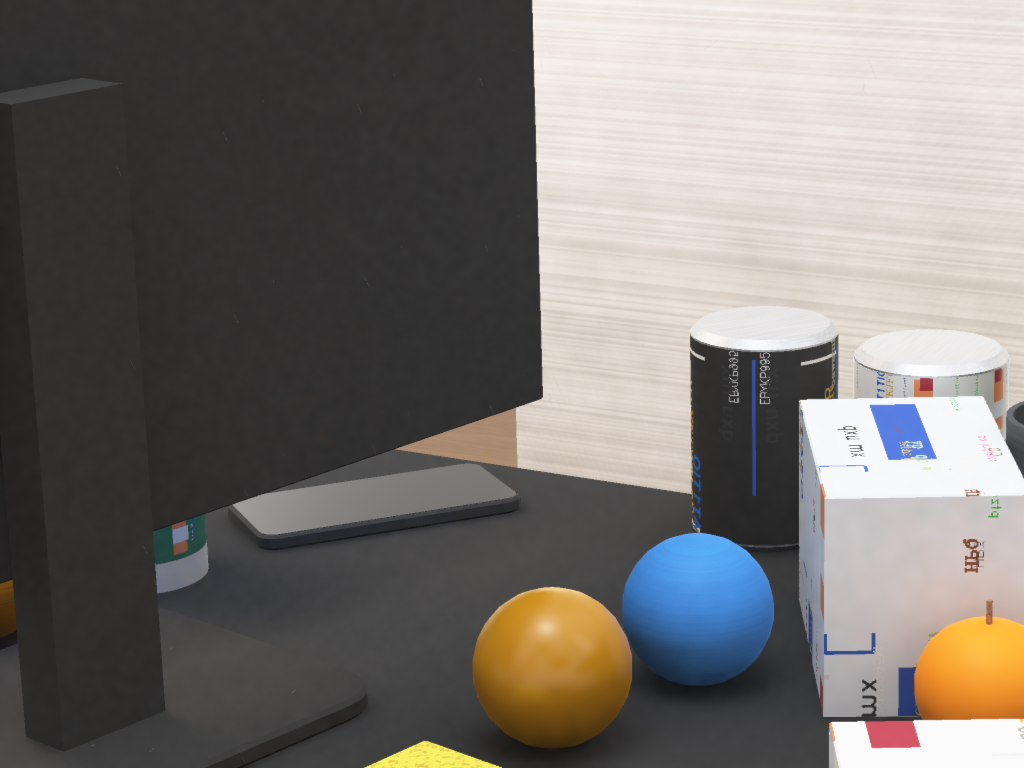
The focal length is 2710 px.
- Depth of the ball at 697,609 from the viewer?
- roughly 115.6 cm
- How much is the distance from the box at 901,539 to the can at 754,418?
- roughly 21.3 cm
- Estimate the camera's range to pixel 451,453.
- roughly 406.4 cm
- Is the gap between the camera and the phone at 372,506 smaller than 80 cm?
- nope
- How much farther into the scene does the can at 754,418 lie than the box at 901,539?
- roughly 20.3 cm
